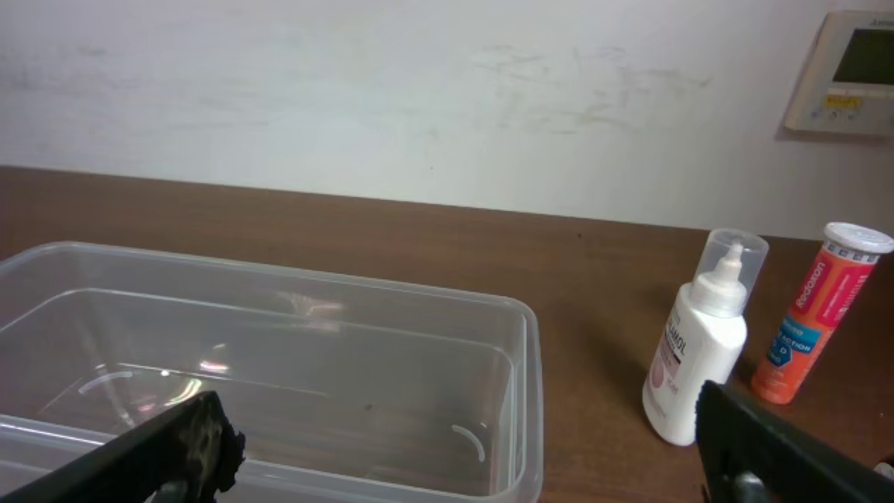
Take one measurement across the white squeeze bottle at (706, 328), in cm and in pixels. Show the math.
Actual size ~ 14.3 cm
Edges: (664, 438), (744, 232)
Size in the image = sqrt((744 - 664)**2 + (438 - 232)**2) = 221 px
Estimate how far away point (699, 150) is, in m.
0.56
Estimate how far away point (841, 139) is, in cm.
52.7
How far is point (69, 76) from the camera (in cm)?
62.1
